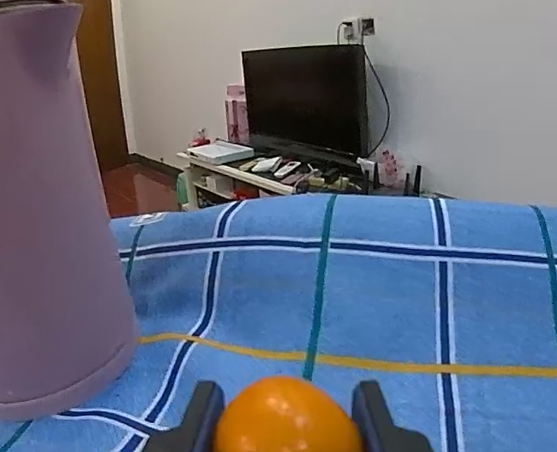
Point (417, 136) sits 163.2 cm from the camera.
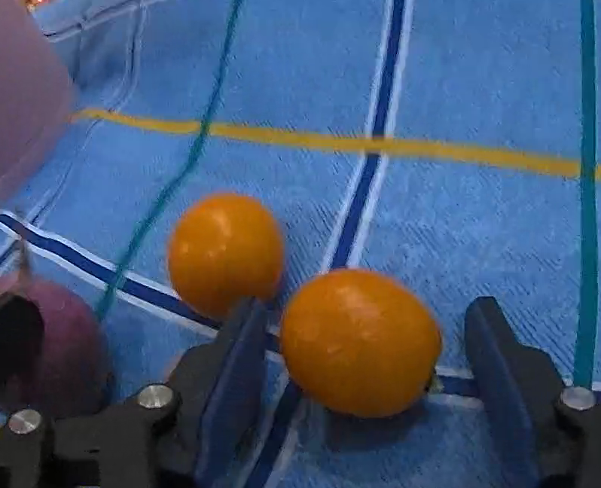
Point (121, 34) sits 24.7 cm from the camera.
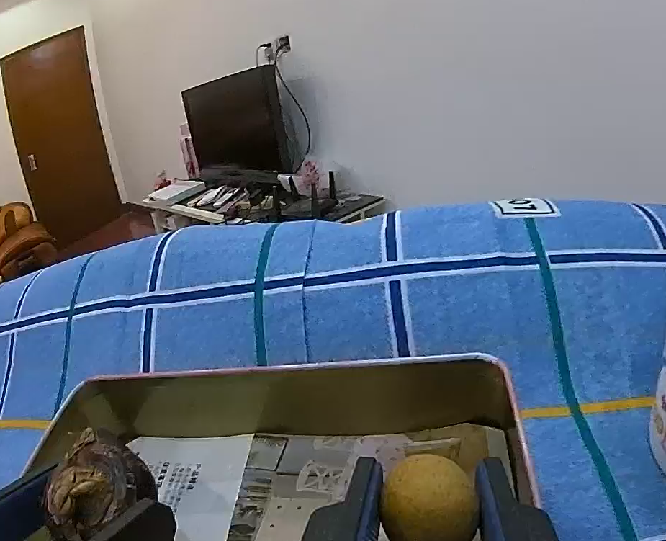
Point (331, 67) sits 150.8 cm from the camera.
